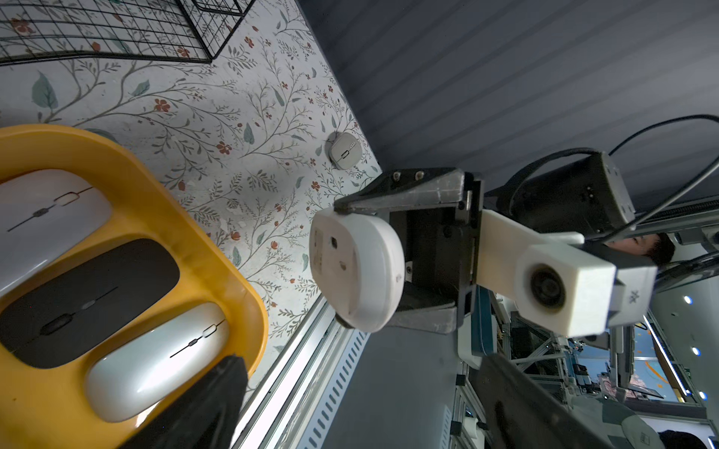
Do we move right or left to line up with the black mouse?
left
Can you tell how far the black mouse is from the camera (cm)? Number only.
19.3
